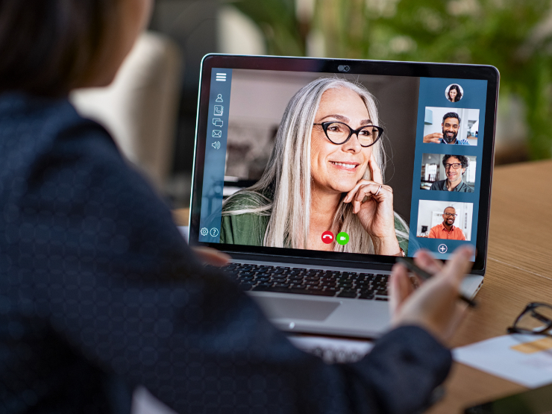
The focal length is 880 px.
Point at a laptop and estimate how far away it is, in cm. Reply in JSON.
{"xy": [339, 180], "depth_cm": 112.3}
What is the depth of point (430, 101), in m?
1.115
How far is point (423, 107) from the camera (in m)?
1.115
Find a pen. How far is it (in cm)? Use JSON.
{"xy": [428, 277], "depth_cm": 87.3}
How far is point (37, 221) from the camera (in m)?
0.724
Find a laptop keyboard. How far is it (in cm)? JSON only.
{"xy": [310, 282], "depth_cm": 105.7}
